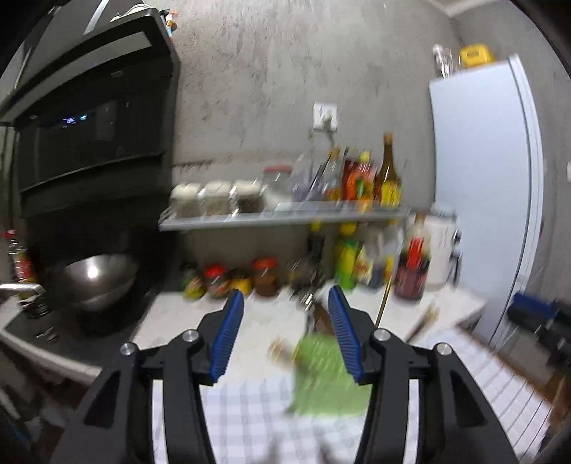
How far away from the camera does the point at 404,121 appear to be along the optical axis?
0.731 meters

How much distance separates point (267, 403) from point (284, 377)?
0.255 ft

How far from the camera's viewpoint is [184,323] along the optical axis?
56.7 centimetres

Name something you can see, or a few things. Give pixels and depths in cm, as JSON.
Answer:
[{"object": "blurred green holder", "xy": [325, 378], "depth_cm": 25.9}]

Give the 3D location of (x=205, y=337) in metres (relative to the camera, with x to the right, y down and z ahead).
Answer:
(-0.032, 0.039, 0.079)

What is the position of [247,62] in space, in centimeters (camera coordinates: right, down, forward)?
(-13.0, -61.8, 57.0)

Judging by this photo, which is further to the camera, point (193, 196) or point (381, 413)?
point (193, 196)

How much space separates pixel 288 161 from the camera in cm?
69.8

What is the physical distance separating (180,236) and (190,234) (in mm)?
36

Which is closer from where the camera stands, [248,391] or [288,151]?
[248,391]

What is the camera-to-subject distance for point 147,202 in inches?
23.85

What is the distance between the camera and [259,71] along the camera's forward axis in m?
0.590

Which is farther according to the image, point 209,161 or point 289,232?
point 289,232

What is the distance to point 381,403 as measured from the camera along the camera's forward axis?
0.046 m

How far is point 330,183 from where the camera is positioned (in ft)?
2.203

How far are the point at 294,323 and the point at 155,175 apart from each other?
0.616 metres

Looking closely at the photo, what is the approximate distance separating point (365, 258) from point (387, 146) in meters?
0.404

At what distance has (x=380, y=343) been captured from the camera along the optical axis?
70mm
